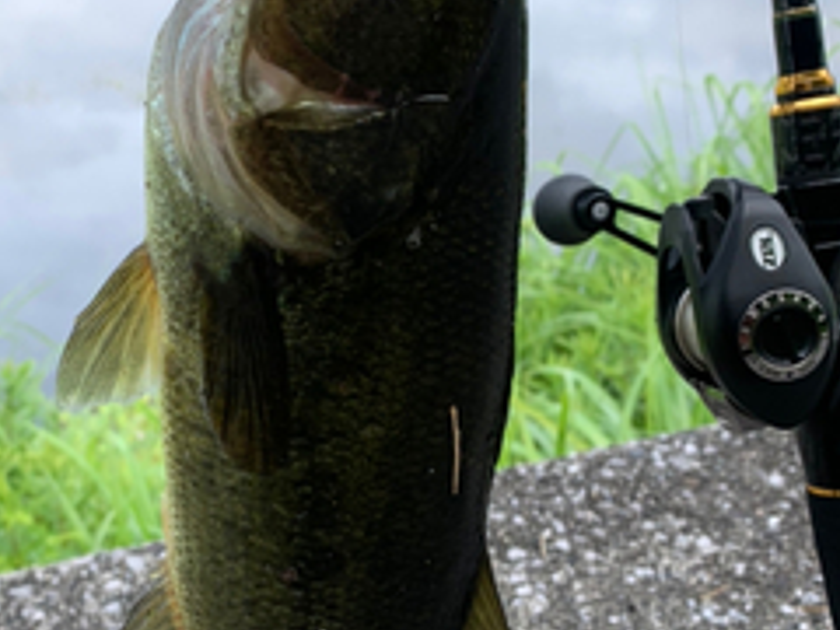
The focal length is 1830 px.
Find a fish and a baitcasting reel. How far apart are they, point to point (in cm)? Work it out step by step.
Fish: at (320, 344), depth ≈ 45.7 cm
Baitcasting reel: at (722, 295), depth ≈ 47.5 cm
Offset across the image ≈ 10.6 cm
Depth offset = 47.5 - 45.7 = 1.8 cm
Distance = √(offset across the image² + depth offset²) = √(10.6² + 1.8²) = 10.8 cm
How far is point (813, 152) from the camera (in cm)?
53.0
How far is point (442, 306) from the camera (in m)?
0.46
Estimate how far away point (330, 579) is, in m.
0.48
